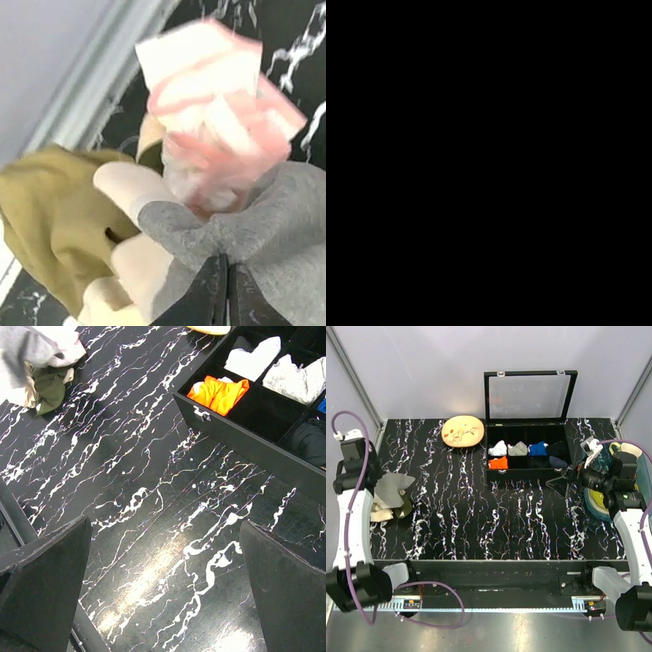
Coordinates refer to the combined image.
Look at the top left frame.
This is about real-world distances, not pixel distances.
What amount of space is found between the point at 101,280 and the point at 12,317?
10.0 cm

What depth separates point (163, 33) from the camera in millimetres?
400

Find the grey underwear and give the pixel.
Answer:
[317,244]

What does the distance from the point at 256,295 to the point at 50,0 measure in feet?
0.969

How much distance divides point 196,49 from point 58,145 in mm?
124

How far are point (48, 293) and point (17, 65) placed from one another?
0.558 ft

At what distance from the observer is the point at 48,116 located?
40.7 centimetres

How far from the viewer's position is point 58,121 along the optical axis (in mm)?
408

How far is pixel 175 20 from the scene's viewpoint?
1.312 ft

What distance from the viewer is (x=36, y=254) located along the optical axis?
1.158 feet

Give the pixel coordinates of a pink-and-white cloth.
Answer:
[213,108]

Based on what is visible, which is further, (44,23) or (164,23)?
(164,23)

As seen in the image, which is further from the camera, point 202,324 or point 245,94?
point 245,94

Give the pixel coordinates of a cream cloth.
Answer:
[134, 263]

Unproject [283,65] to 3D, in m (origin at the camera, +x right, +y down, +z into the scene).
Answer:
(0.097, -0.078, 0.382)

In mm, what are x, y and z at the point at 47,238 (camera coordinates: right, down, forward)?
(-82, 55, 356)

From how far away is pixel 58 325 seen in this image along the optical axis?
0.375 m

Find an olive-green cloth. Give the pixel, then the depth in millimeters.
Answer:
(58, 212), 347 millimeters

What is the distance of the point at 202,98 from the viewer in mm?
348

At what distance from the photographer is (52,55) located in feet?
1.237

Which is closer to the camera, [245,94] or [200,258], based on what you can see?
[200,258]
